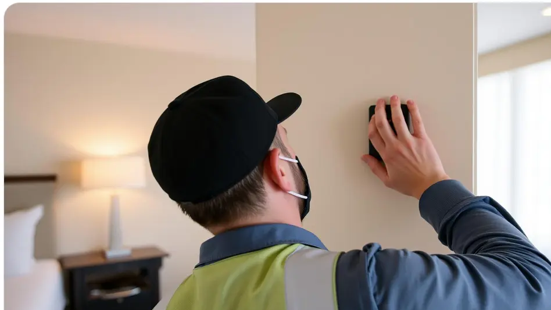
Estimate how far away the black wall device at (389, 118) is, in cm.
75.6
